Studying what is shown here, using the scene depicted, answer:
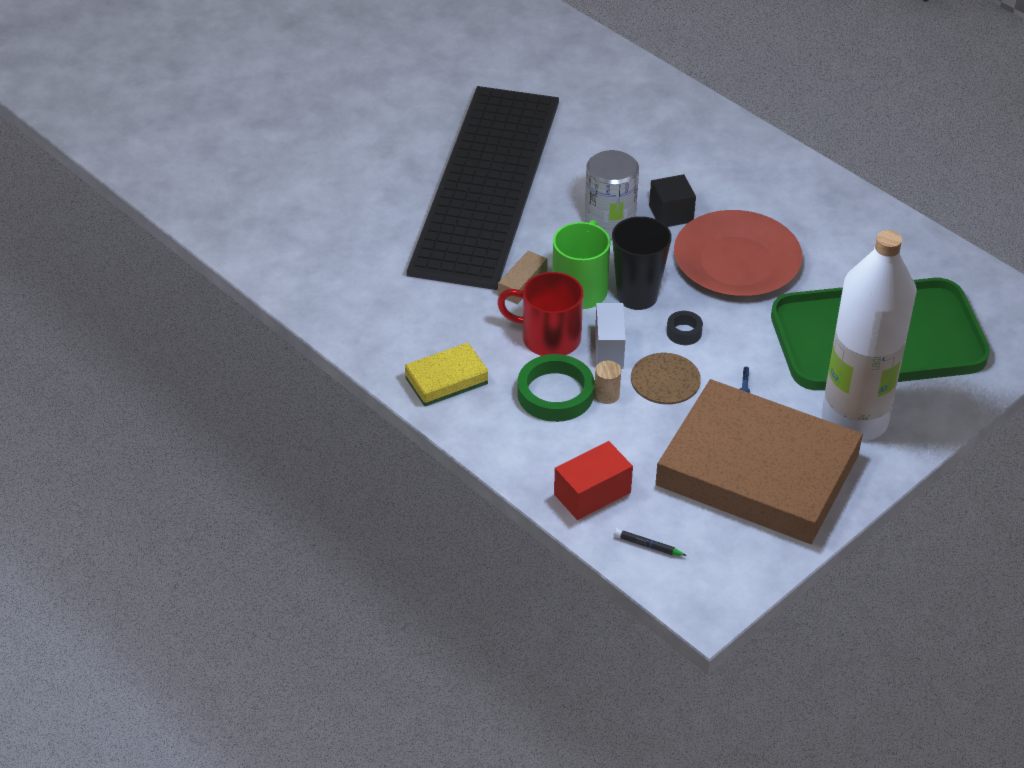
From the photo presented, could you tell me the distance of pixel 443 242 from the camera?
2777 mm

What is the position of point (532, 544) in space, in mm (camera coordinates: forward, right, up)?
(3311, 35, -271)

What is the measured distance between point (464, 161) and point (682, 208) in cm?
33.7

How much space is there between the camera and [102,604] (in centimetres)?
321.7

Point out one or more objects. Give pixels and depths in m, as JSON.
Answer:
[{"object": "cylinder", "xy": [607, 382], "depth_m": 2.550}, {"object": "box", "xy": [522, 273], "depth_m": 2.716}]

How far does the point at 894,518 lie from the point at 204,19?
142.7 cm

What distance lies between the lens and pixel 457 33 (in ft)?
10.339

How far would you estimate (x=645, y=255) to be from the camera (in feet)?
8.586

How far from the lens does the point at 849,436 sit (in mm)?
2483

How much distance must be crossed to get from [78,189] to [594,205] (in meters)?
1.547

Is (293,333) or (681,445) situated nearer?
(681,445)

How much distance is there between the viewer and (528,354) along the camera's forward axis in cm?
264.2

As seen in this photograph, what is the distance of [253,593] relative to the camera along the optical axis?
323.5 cm

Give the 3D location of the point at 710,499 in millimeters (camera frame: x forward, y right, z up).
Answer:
(2447, 248, -144)

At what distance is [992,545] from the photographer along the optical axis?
3316 mm

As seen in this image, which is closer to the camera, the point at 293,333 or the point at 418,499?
the point at 293,333

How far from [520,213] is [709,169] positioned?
1.001 feet

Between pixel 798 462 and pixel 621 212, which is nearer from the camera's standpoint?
pixel 798 462
